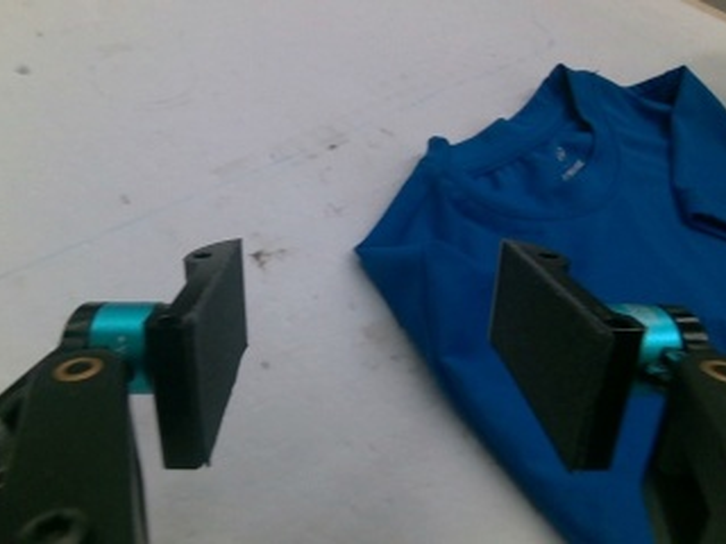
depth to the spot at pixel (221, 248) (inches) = 4.0
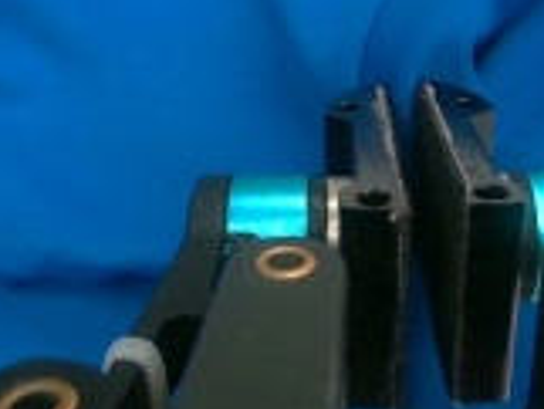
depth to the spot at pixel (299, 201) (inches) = 3.4
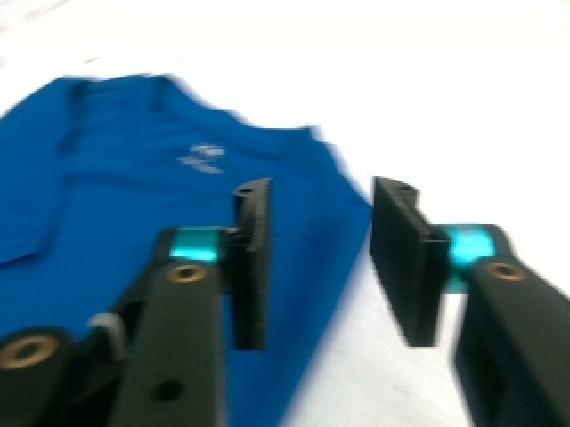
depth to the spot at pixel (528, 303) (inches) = 2.5
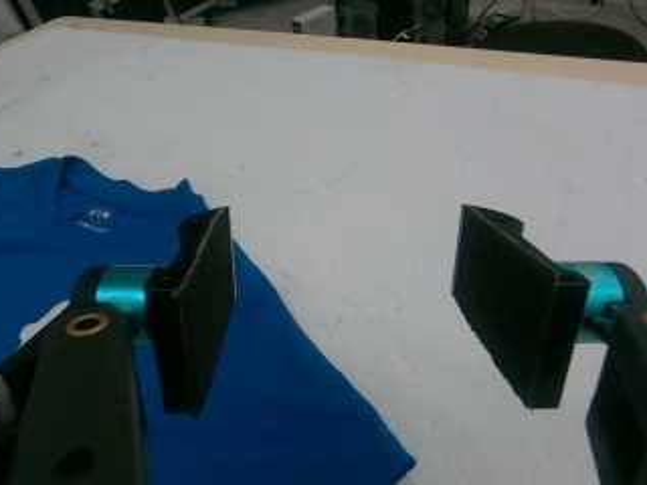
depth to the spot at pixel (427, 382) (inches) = 7.6
